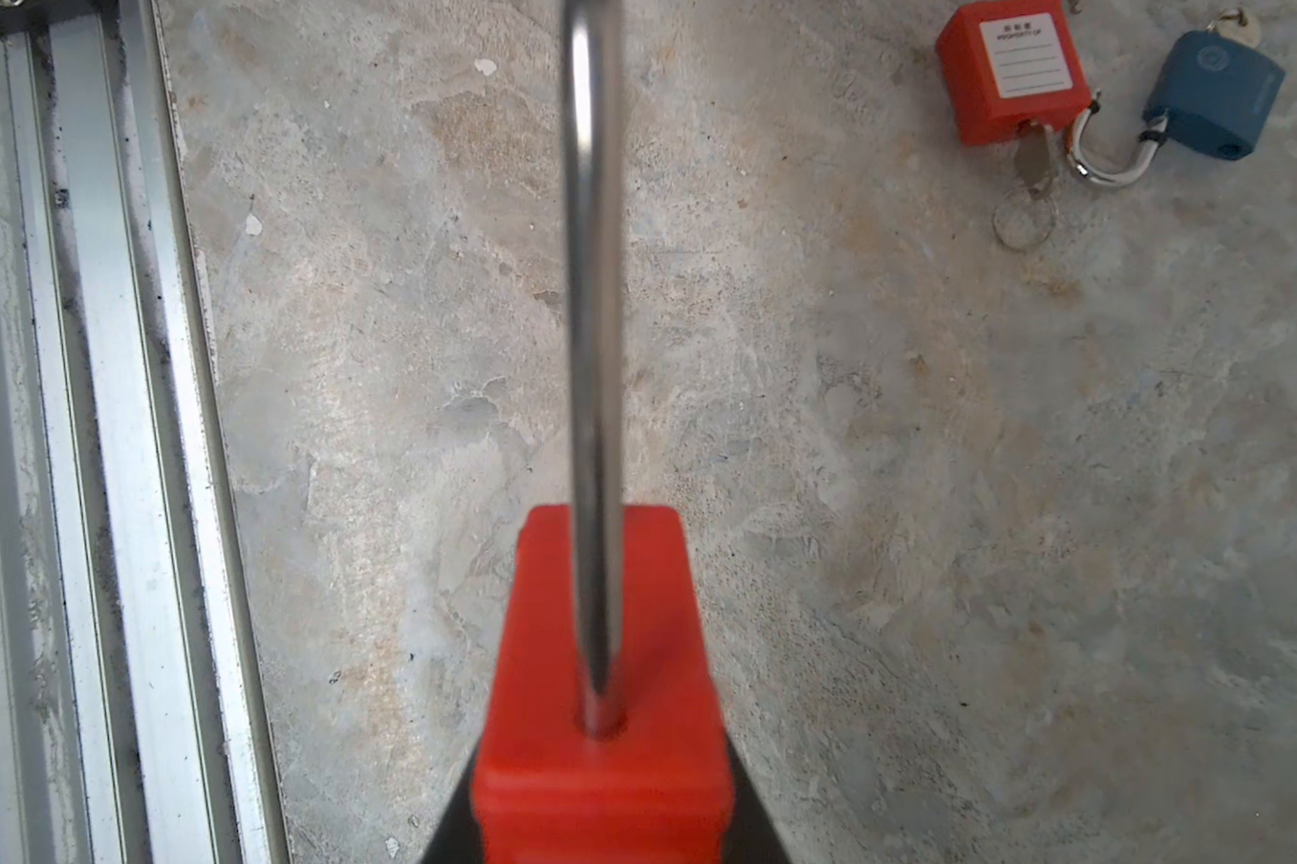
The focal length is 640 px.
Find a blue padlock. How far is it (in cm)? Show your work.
Location: (1209, 102)
Opposite edges: (1190, 147), (1248, 14)
Apparent size = √((1248 - 1190)² + (147 - 14)²) = 145 px
Physical size ≈ 5.8 cm
Distance = focal length · physical size / apparent size = 640 · 5.8 / 145 = 25.6 cm
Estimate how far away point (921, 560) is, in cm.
22.9
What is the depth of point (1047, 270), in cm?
24.6
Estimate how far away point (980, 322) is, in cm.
24.3
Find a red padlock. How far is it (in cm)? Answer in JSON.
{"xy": [1018, 87], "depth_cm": 23.6}
